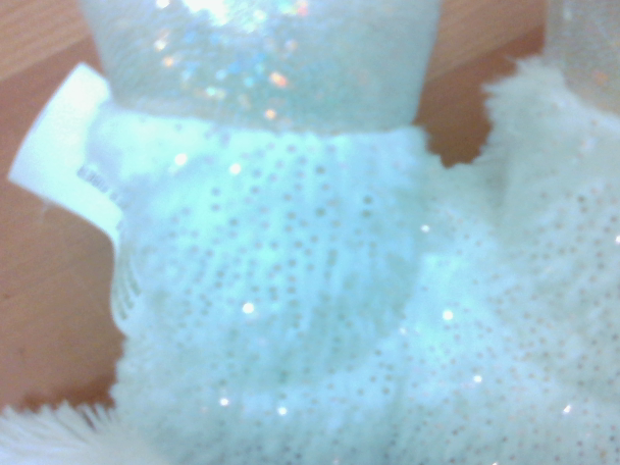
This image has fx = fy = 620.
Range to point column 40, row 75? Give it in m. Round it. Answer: 0.15 m
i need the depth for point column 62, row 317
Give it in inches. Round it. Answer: 6 in
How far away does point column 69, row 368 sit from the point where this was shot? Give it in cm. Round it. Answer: 16 cm
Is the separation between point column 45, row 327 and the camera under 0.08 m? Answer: No
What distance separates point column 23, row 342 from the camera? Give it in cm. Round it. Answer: 16 cm
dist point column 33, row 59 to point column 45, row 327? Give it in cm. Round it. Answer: 7 cm
